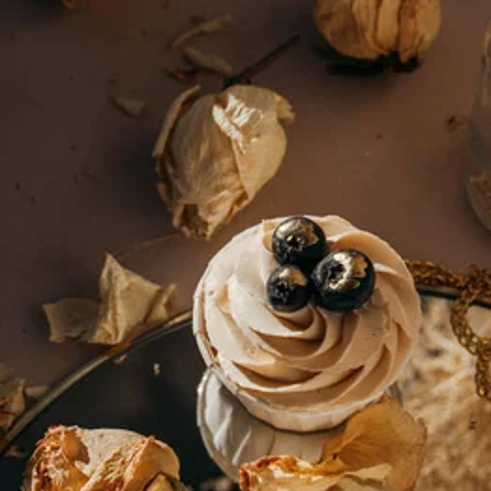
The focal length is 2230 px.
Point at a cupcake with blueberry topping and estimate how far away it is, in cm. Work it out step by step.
Location: (306, 321)
Opposite edges: (193, 323), (420, 315)
Apparent size = √((420 - 193)² + (323 - 315)²) = 227 px
True size ≈ 6.5 cm
Depth = focal length × true size / apparent size = 2230 × 6.5 / 227 = 63.9 cm
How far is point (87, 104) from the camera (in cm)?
76.3
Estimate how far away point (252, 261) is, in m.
0.639
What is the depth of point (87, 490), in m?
0.638
